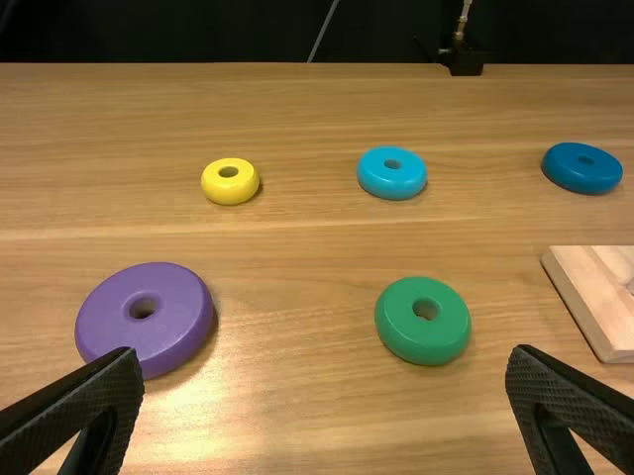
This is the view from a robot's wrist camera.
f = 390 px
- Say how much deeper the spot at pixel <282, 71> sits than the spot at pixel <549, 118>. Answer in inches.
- 2.8 inches.
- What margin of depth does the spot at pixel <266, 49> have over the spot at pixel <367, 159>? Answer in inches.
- 9.0 inches.
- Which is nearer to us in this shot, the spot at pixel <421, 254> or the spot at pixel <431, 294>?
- The spot at pixel <431, 294>.
